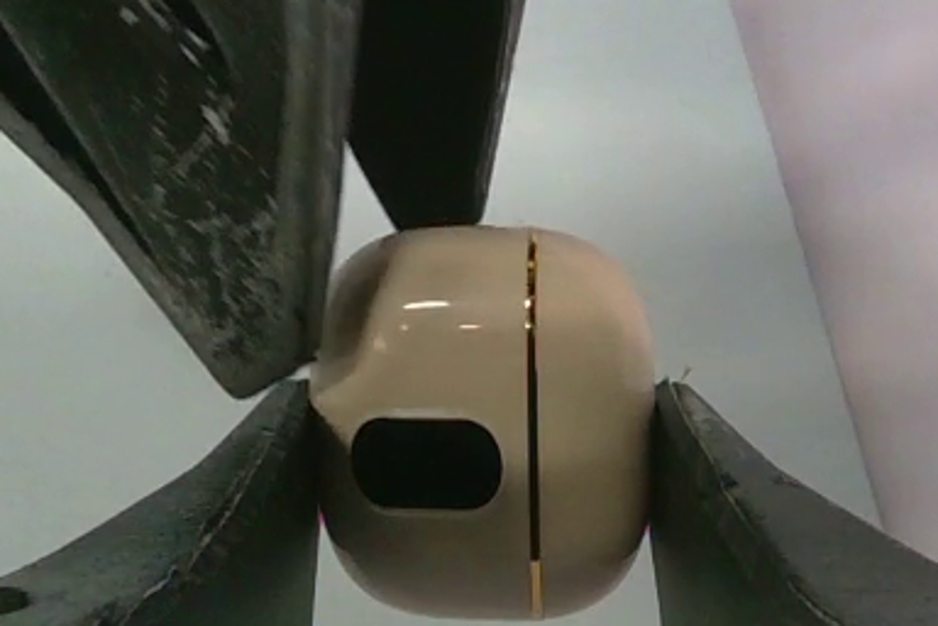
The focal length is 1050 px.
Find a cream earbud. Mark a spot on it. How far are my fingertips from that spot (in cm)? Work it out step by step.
Where the fingertips would meet: pixel (491, 404), depth ≈ 14.9 cm
Cream earbud: pixel (482, 365), depth ≈ 12.7 cm
Forward = object depth − fingertip depth = 12.7 − 14.9 = -2.2 cm
Right of the fingertips ≈ -0.1 cm
Down from the fingertips ≈ -0.7 cm
Straight-line distance = √(forward² + right² + down²) = √((-2.2)² + (-0.1)² + (-0.7)²) = 2.3 cm
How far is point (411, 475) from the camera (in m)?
0.13
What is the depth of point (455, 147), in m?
0.15
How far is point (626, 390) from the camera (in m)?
0.13
